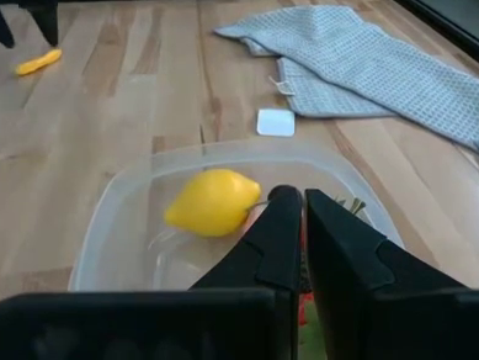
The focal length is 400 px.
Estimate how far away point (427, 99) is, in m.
0.433
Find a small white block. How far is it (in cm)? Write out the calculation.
Position in the image: (276, 118)
Edge pixels: (257, 122), (294, 122)
Apparent span = 294 - 257 = 37 px
Actual span ≈ 3.6 cm
Distance from the camera = focal length * actual span / apparent span = 400 * 3.6 / 37 = 38.9 cm
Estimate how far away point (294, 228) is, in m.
0.080
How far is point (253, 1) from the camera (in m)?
0.696
